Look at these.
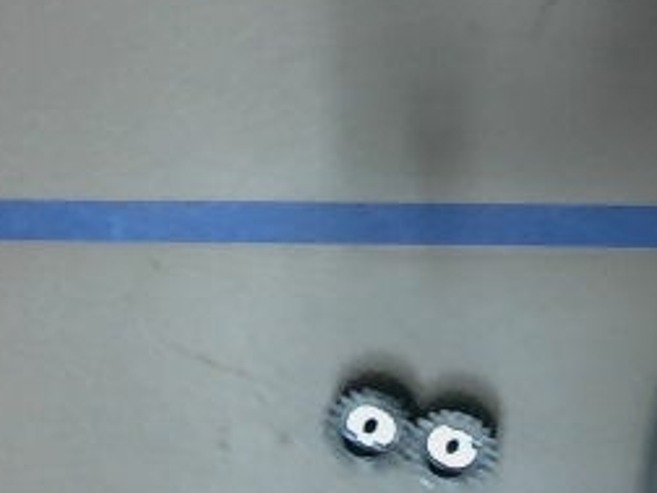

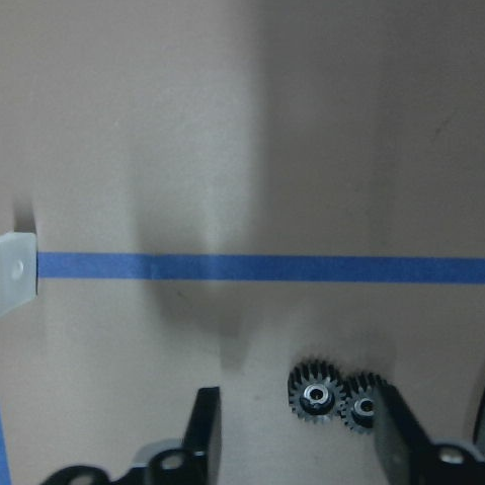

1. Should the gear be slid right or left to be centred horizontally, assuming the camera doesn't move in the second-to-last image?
left
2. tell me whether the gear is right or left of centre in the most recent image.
right
